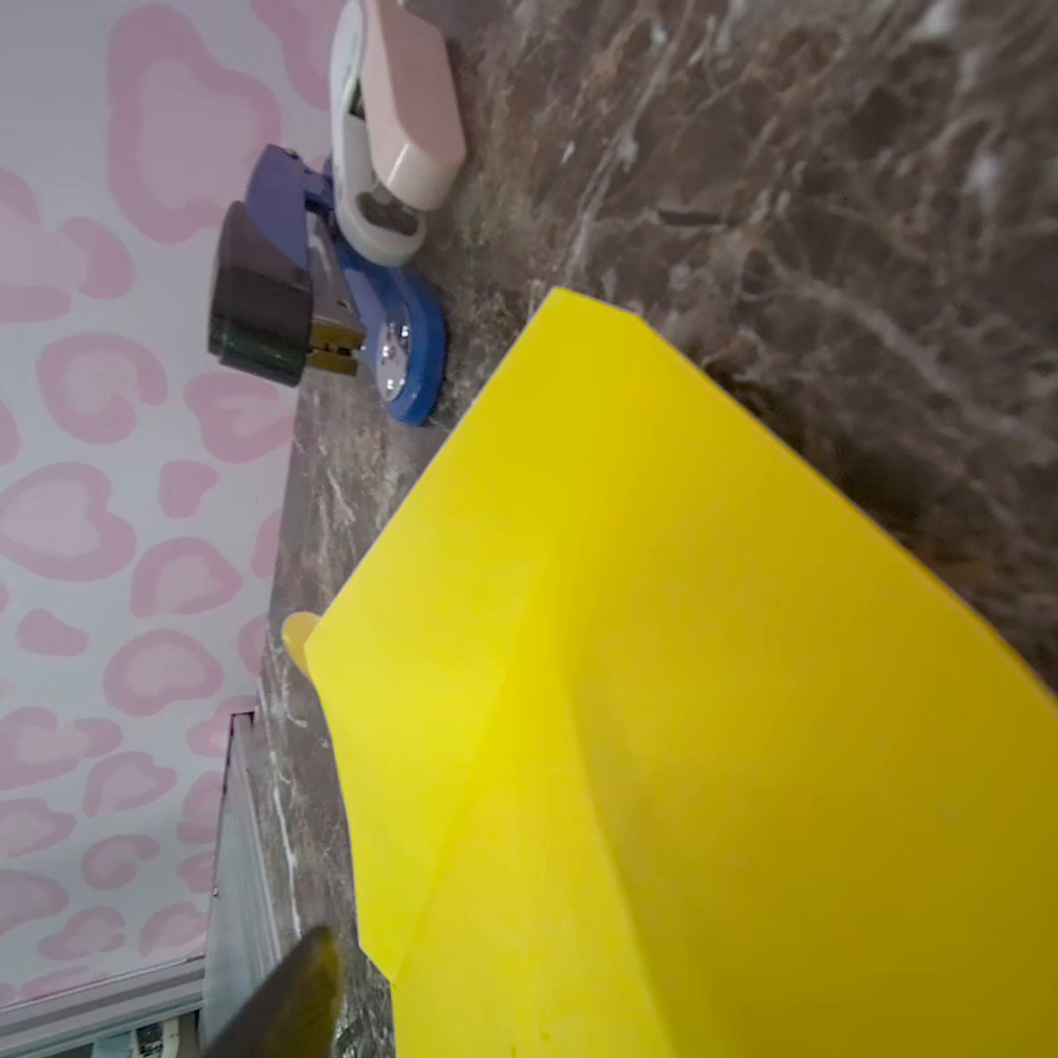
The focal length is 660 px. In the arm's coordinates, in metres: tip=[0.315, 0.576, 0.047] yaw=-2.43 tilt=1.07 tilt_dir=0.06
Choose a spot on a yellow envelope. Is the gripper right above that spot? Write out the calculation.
Yellow envelope: pixel (779, 902)
Where the gripper would land: (688, 924)
Gap right in the picture: about 0.019 m
Gap up in the picture: about 0.009 m
Picture right, in the arm's axes = (cos(yaw), sin(yaw)) = (cos(-2.43), sin(-2.43)) = (-0.757, -0.653)
Picture up, in the arm's axes = (-sin(yaw), cos(yaw)) = (0.653, -0.757)
Move = gap right * picture right + gap up * picture up = 0.019 * (-0.757, -0.653) + 0.009 * (0.653, -0.757) = (-0.009, -0.019) m
Target = tip + move = (0.315, 0.576) + (-0.009, -0.019) = (0.306, 0.557) m
Distance to move = sqrt((-0.009)^2 + (-0.019)^2) = 0.021 m
Lined up (within 0.02 m)? 0.021 >= 0.02, so no
